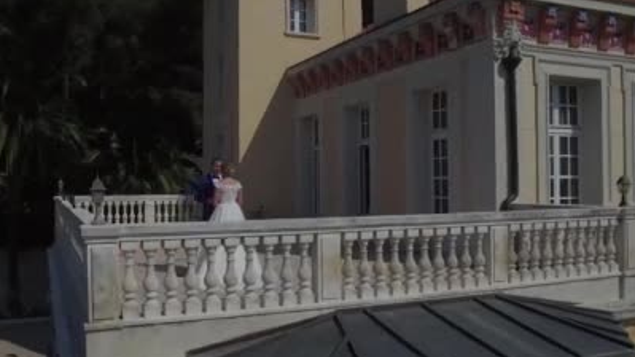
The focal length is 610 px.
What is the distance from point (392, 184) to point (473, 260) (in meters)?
5.43

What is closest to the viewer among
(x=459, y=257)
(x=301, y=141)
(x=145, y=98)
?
(x=459, y=257)

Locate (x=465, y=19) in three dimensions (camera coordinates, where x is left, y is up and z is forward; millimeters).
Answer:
(-2166, 2337, 9218)

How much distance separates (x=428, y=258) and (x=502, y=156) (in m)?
3.78

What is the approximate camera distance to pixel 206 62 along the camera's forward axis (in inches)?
693

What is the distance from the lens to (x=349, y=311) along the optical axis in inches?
204

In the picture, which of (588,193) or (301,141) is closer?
(588,193)

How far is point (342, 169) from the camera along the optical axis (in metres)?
13.1

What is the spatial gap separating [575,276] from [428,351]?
9.41ft

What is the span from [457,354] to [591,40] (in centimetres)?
682

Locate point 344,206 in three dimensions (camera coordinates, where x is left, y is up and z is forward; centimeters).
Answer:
(-56, -60, 1312)

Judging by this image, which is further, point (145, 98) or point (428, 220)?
point (145, 98)

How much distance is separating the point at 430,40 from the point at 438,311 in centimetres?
585

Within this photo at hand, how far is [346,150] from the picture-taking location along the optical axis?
13061 millimetres

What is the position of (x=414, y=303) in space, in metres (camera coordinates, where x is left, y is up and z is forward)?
(-0.85, -1.11, 5.48)

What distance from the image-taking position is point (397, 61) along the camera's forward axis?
11.1 meters

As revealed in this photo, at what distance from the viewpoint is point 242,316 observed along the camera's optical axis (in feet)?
15.6

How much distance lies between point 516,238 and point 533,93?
3.59 m

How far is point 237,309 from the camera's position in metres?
4.76

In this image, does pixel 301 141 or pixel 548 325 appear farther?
pixel 301 141

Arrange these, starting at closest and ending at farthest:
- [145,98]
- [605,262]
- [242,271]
[242,271] < [605,262] < [145,98]

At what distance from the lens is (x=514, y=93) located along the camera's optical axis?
8.94m

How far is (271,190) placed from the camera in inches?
605
